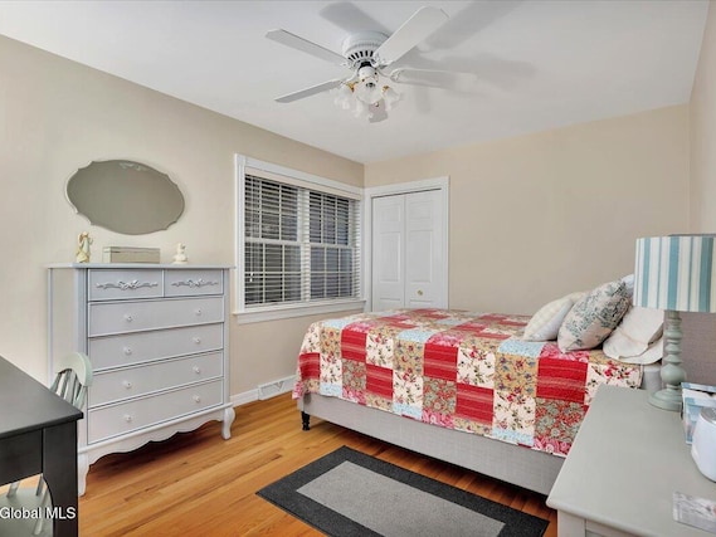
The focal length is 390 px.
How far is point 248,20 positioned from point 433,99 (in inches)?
59.4

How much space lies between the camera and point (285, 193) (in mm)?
3878

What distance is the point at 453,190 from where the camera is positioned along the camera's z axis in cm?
416

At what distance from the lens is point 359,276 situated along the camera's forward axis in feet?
15.8

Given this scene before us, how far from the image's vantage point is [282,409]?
10.8ft

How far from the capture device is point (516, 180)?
3787mm

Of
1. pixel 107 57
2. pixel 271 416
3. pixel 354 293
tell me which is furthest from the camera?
pixel 354 293

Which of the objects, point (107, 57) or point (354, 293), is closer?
point (107, 57)

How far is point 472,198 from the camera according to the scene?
404 centimetres

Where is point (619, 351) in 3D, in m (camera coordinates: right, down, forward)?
(1.19, 0.38, 1.82)

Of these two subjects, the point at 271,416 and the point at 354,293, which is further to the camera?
the point at 354,293

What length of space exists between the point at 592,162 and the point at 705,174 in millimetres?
1238

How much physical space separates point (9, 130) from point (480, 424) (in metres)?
3.04

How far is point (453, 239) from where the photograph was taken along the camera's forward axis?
4.17m

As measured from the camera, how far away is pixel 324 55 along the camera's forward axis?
6.47 feet

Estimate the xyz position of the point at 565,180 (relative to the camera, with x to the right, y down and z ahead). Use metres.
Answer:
(1.85, -0.79, 3.56)

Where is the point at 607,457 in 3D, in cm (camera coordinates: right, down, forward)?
(59, 44, 94)

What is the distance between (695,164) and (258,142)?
334 cm

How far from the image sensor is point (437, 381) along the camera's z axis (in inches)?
87.6

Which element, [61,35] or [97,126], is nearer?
[61,35]

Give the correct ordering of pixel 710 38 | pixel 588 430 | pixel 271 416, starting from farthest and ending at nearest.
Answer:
pixel 271 416 → pixel 710 38 → pixel 588 430

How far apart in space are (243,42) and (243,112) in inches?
41.7

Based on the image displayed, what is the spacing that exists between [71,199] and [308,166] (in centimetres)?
218
